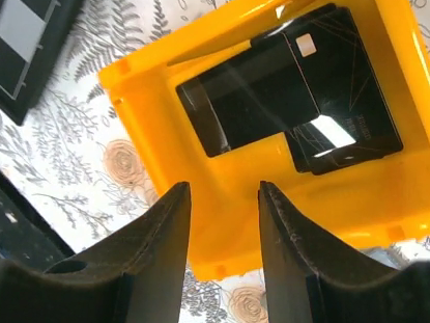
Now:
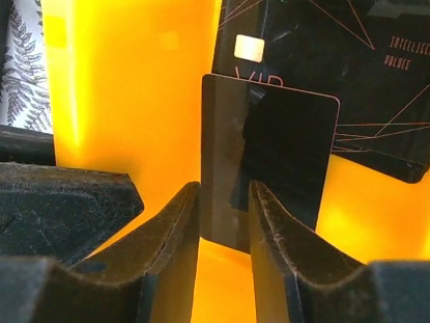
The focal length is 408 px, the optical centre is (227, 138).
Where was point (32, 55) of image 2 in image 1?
[101, 14]
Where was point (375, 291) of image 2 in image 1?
on the gripper
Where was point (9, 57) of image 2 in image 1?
[82, 12]
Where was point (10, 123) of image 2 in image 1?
[69, 60]
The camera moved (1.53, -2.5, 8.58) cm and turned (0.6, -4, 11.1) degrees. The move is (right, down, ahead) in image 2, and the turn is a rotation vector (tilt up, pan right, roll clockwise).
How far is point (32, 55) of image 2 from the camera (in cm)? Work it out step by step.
In image 1: (101, 14)
Lens distortion: small
Corrected for the turn = (101, 14) rotated by (-0.6, 4, -11.1) degrees = (111, 44)
Parallax in x = 111 - 32 = 79 px
Pixels from centre = 111 - 227 = -116 px
Depth = (focal length * move right - pixels from centre * move ahead) / parallax = (408 * 1.53 - (-116) * 8.58) / 79 = (624.24 - (-995.28)) / 79 = 1619.52 / 79 = 20.5 cm
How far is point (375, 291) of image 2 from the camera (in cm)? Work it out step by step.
In image 1: it moves with the camera, so can't triangulate
Depth by eye ~ 3.5 cm
